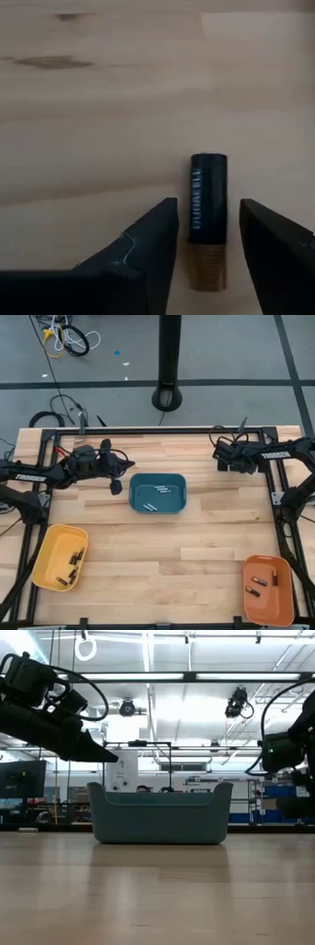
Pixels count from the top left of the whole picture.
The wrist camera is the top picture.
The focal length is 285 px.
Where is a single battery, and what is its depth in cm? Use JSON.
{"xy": [206, 218], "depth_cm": 9.9}
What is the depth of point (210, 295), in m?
0.103
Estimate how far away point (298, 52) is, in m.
0.125
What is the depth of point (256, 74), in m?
0.119
